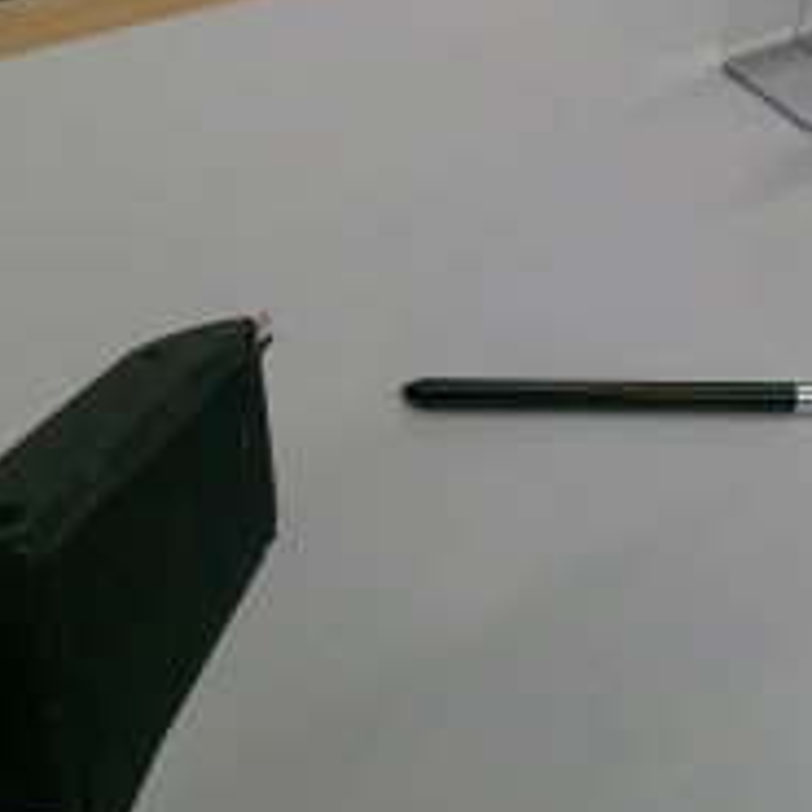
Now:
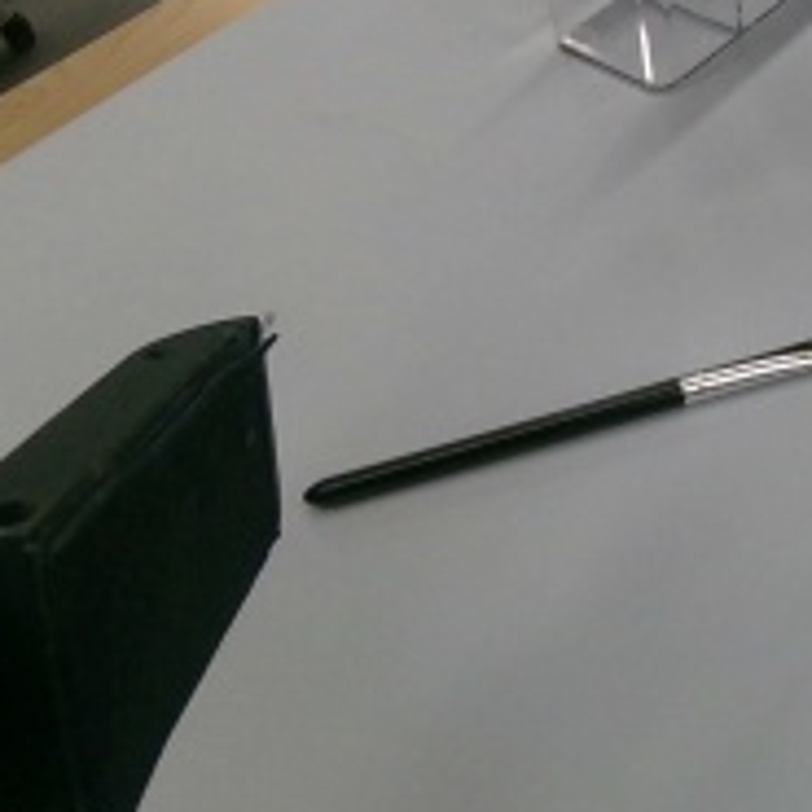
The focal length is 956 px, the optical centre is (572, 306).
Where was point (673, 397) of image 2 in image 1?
[785, 401]
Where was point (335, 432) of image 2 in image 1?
[436, 345]
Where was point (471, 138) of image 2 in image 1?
[622, 122]
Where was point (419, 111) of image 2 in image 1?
[575, 85]
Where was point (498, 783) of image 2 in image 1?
[547, 705]
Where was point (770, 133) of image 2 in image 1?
out of view
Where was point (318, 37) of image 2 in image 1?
out of view
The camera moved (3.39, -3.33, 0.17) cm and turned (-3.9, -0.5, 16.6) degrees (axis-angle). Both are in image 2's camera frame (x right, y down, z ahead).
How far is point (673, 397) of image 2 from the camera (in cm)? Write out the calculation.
In image 1: (785, 401)
Lens distortion: small
Without the rotation = (785, 401) rotated by (3.9, 0.5, -16.6) degrees = (802, 271)
Shift in x = 802 − 673 = 129 px
Pixels from centre = 802 − 572 = 230 px
Depth = (focal length × move right − pixels from centre × move ahead) ÷ shift = (956 × 3.39 − 230 × 0.17) ÷ 129 = (3240.84 − 39.1) ÷ 129 = 3201.74 ÷ 129 = 24.8 cm
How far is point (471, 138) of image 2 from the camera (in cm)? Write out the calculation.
In image 1: (622, 122)
Lens distortion: small
Without the rotation = (622, 122) rotated by (3.9, 0.5, -16.6) degrees = (566, 46)
Shift in x = 566 − 471 = 95 px
Pixels from centre = 566 − 572 = -6 px
Depth = (focal length × move right − pixels from centre × move ahead) ÷ shift = (956 × 3.39 − (-6) × 0.17) ÷ 95 = (3240.84 − (-1.02)) ÷ 95 = 3241.86 ÷ 95 = 34.1 cm
